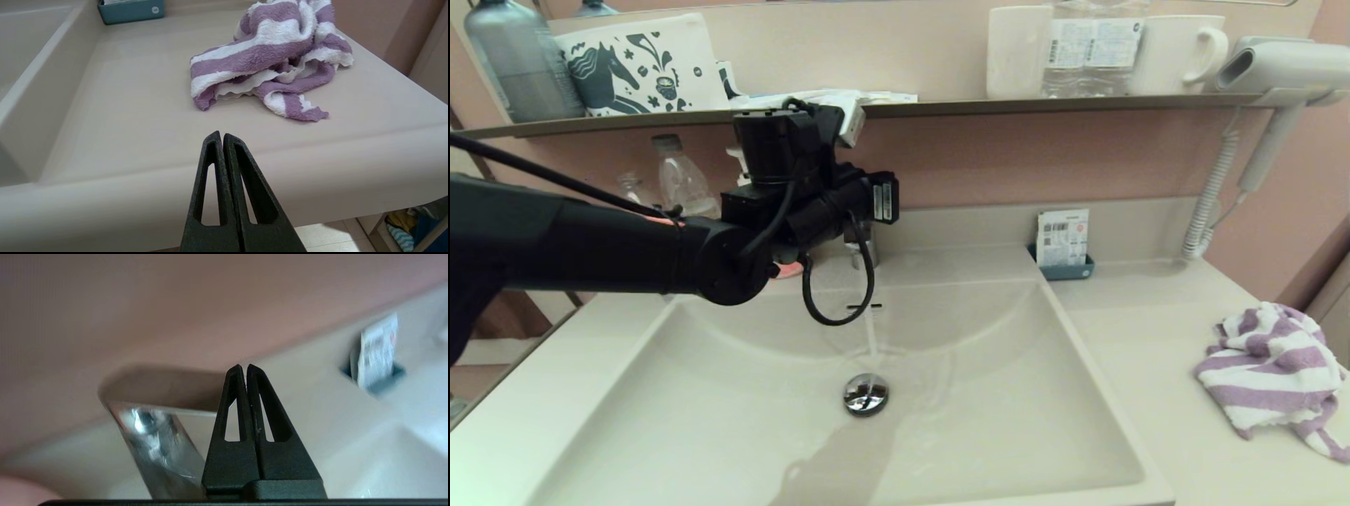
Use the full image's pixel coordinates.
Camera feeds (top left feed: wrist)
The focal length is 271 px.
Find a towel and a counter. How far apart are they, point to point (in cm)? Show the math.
Towel: pixel (271, 58), depth: about 26.0 cm
Counter: pixel (136, 104), depth: about 28.9 cm
Offset in the image plane: about 14.3 cm
Depth offset = 28.9 - 26.0 = 2.9 cm
Straight-line distance = sqrt(offset in the image plane^2 + depth offset^2) = sqrt(14.3^2 + 2.9^2) = 14.6 cm
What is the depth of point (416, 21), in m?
0.482
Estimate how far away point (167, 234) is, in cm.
22.9
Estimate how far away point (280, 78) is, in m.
0.275
